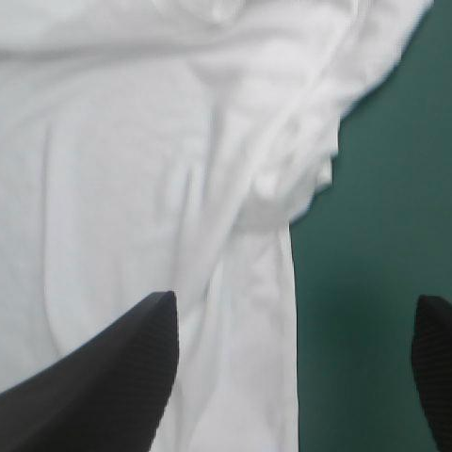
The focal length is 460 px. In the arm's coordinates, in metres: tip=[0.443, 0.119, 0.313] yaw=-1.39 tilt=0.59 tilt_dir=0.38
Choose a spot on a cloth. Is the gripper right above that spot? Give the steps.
Cloth: pixel (165, 129)
Going straight down, the gripper lands at: (331, 313)
Offset right in the picture ~ -0.137 m
Offset up in the picture ~ 0.146 m
Picture right, in the arm's axes = (cos(yaw), sin(yaw)) = (cos(-1.39), sin(-1.39)) = (0.180, -0.984)
Picture up, in the arm's axes = (-sin(yaw), cos(yaw)) = (0.984, 0.180)
Move = offset right * picture right + offset up * picture up = -0.137 * (0.180, -0.984) + 0.146 * (0.984, 0.180) = (0.119, 0.161) m
Target = tip + move = (0.443, 0.119) + (0.119, 0.161) = (0.562, 0.280) m
Distance to move = sqrt(0.119**2 + 0.161**2) = 0.200 m
Lined up (within 0.02 m)? 0.200 >= 0.02, so no
